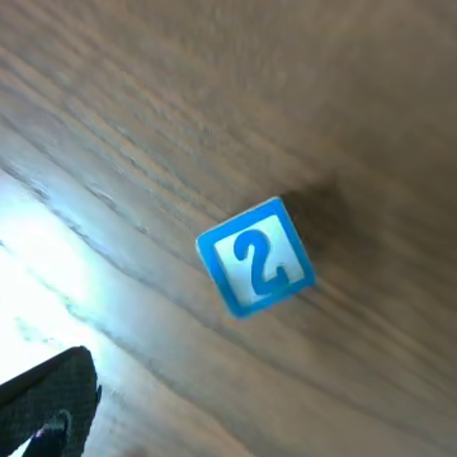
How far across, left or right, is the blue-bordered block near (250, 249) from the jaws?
1.2cm left
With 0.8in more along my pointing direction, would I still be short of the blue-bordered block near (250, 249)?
yes
